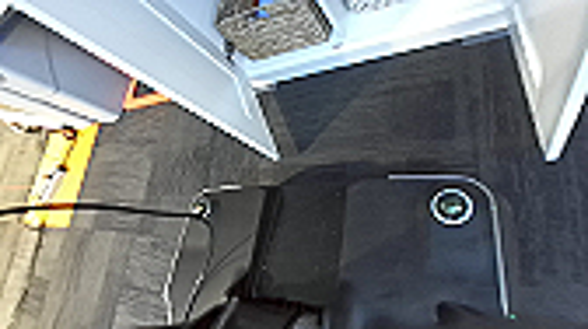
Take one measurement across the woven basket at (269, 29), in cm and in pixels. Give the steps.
Physical span ≈ 35.8 cm
Endpoints: (218, 29), (330, 29)
Span in the image = 330 - 218 = 112 px
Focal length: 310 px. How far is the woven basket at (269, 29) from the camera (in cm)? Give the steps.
Depth = focal length * physical span / span in the image = 310 * 35.8 / 112 = 99.1 cm
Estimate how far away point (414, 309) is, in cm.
44.6
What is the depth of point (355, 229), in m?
0.546
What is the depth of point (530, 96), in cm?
60.5
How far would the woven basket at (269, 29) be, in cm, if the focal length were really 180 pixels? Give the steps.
Depth = focal length * physical span / span in the image = 180 * 35.8 / 112 = 57.5 cm
